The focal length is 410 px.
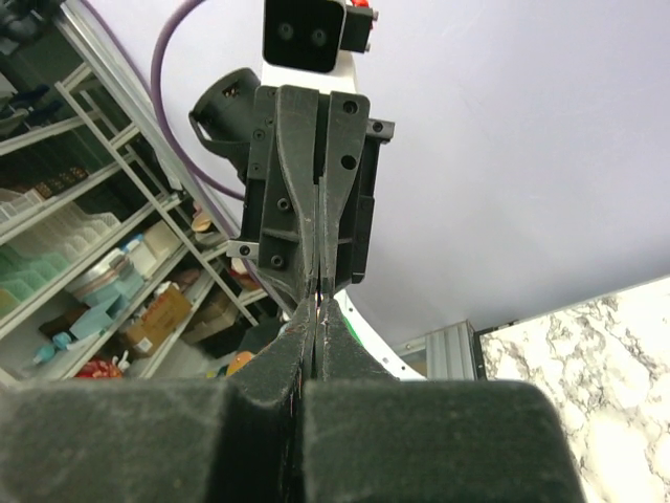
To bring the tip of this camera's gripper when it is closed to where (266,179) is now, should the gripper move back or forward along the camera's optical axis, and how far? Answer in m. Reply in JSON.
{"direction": "forward", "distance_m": 0.073}

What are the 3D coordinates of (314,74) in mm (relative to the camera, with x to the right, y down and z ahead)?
(-13, -103, 235)

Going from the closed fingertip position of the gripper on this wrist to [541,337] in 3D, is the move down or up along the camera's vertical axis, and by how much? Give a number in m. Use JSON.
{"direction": "down", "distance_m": 0.127}

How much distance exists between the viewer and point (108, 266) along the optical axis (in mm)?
2137

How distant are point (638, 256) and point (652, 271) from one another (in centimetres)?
4.3

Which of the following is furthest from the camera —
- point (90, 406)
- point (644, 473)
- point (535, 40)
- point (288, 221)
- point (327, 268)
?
point (535, 40)

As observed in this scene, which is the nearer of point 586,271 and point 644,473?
point 644,473

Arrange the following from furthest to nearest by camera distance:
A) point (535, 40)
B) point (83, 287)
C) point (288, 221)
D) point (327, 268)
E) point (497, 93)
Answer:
point (83, 287) → point (497, 93) → point (535, 40) → point (288, 221) → point (327, 268)

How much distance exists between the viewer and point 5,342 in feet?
6.452

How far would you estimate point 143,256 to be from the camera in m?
2.433

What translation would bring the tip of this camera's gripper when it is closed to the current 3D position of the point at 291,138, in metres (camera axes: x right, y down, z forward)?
(-0.017, -0.077, 0.055)

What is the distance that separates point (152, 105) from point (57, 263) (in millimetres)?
1749

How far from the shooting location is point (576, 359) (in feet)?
2.114

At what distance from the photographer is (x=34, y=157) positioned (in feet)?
7.153

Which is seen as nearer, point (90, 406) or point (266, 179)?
point (90, 406)

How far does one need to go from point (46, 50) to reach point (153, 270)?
1436 millimetres

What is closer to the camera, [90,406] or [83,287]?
[90,406]

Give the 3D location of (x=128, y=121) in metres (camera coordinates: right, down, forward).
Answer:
(-1.308, -0.827, 2.542)

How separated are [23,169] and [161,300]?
972 mm

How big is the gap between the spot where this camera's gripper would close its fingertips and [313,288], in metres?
0.009

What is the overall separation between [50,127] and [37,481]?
109.09 inches

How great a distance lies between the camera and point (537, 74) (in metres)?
0.585

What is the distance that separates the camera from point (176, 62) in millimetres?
651

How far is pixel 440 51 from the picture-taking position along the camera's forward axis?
0.590 m

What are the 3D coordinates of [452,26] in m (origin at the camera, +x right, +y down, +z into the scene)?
(0.161, -0.318, 0.571)

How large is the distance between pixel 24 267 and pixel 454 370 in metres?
2.106

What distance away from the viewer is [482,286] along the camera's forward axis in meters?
0.795
